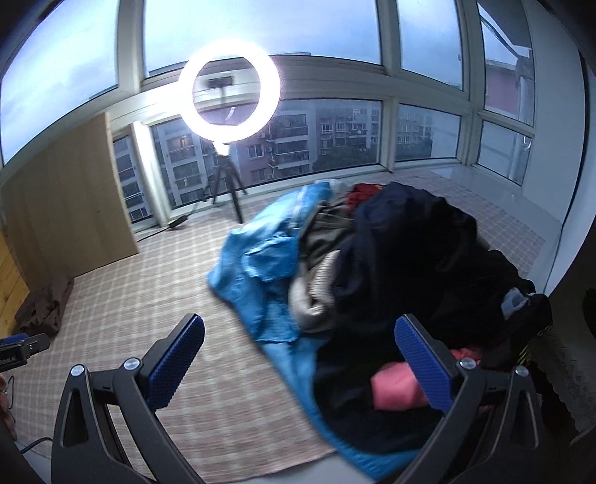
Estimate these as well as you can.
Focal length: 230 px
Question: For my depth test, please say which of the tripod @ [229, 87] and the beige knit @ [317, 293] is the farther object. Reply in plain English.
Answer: Of the tripod @ [229, 87] and the beige knit @ [317, 293], the one with the larger depth is the tripod.

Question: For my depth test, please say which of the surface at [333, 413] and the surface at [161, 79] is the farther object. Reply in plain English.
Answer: Of the surface at [333, 413] and the surface at [161, 79], the one with the larger depth is the surface at [161, 79].

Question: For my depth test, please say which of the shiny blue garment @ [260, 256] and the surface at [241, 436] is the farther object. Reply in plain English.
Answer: Of the shiny blue garment @ [260, 256] and the surface at [241, 436], the one with the larger depth is the shiny blue garment @ [260, 256].

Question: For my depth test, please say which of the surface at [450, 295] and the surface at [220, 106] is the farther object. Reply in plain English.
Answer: Of the surface at [450, 295] and the surface at [220, 106], the one with the larger depth is the surface at [220, 106].

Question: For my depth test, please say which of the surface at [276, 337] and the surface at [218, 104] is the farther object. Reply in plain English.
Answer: Of the surface at [276, 337] and the surface at [218, 104], the one with the larger depth is the surface at [218, 104].

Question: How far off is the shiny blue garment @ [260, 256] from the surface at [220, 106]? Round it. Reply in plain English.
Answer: The 3D distance between the surface at [220, 106] and the shiny blue garment @ [260, 256] comes to 43 centimetres.

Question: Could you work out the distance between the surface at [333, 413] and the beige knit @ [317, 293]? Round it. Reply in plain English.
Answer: The surface at [333, 413] and the beige knit @ [317, 293] are 15 centimetres apart.

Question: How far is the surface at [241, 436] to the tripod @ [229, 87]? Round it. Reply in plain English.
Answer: The Euclidean distance from the surface at [241, 436] to the tripod @ [229, 87] measures 68 centimetres.

